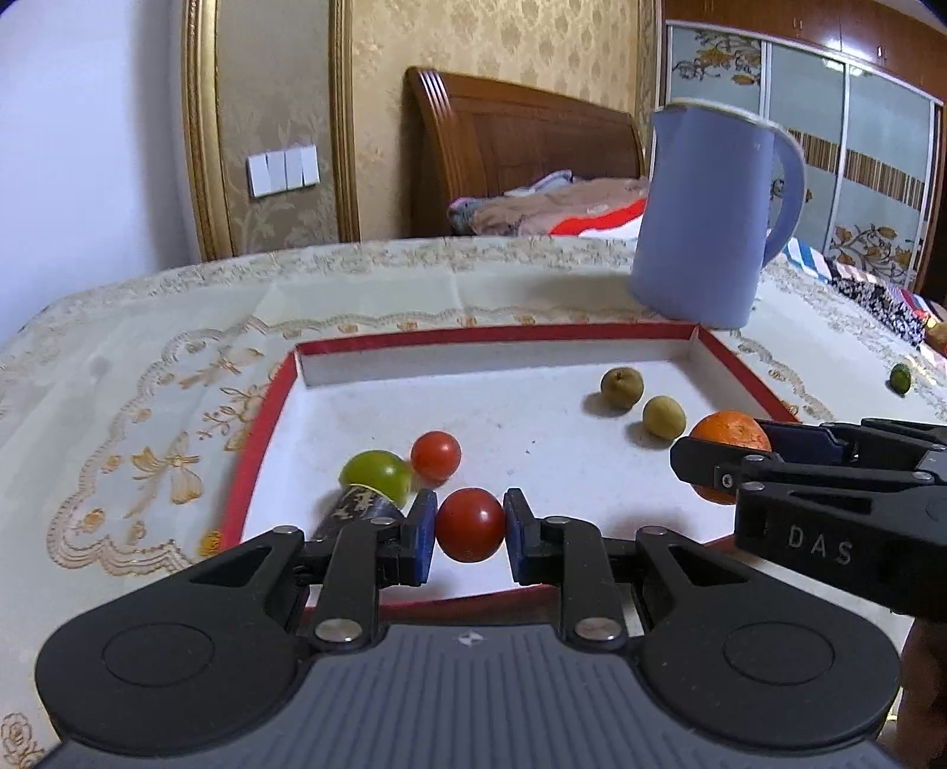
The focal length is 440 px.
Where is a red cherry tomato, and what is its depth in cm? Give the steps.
Pixel: (472, 524)
Edge pixels: (470, 488), (470, 562)
Apparent size = 562 - 488 = 74 px
Physical size ~ 2.3 cm
Distance = focal length * physical size / apparent size = 440 * 2.3 / 74 = 13.7 cm
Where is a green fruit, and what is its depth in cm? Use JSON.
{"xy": [666, 420], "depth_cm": 25.4}
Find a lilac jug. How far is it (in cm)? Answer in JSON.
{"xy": [705, 246], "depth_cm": 38.2}
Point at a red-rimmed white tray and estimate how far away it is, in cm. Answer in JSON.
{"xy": [514, 393], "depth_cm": 30.2}
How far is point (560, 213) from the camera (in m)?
1.111
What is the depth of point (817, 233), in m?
2.397
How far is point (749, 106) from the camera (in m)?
2.299
